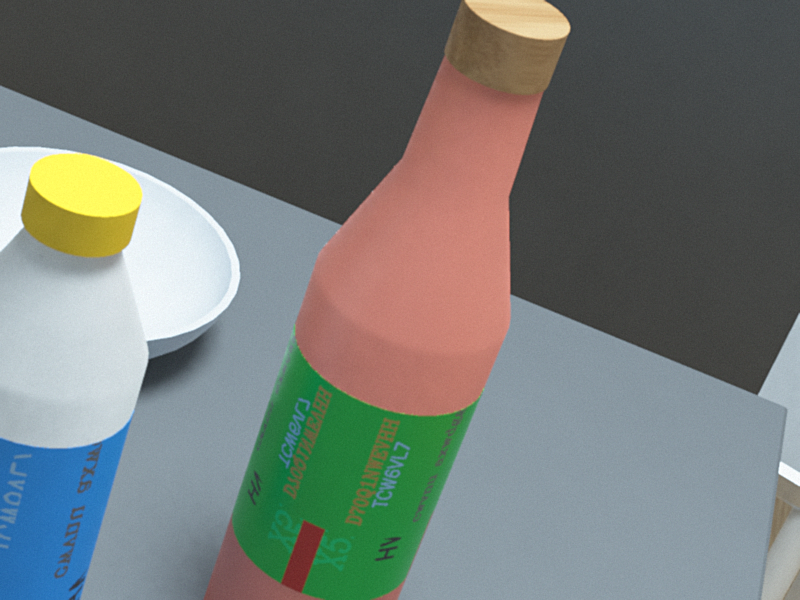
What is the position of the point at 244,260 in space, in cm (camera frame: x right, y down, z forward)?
(-6.6, -1.7, 79.7)

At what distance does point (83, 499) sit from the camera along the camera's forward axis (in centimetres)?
52.4

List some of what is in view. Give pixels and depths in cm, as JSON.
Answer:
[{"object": "bottle", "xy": [395, 335], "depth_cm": 52.5}]

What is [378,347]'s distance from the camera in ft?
1.730

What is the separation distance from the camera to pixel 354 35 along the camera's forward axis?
980 mm

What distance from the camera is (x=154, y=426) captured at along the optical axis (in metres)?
0.687

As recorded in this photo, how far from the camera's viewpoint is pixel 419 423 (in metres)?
0.542

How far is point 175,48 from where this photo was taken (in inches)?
39.78

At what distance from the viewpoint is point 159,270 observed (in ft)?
2.474

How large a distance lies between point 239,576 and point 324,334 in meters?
0.096

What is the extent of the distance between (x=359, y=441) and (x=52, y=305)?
0.104m

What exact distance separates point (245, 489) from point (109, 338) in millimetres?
101

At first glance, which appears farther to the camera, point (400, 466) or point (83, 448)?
point (400, 466)

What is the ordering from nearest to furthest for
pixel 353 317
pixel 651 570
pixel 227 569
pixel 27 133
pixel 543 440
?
pixel 353 317, pixel 227 569, pixel 651 570, pixel 543 440, pixel 27 133

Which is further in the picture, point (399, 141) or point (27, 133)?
point (399, 141)

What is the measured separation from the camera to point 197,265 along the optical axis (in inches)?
29.47

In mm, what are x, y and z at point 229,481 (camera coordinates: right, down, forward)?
(-61, 65, 674)

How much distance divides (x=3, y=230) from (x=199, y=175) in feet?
0.399
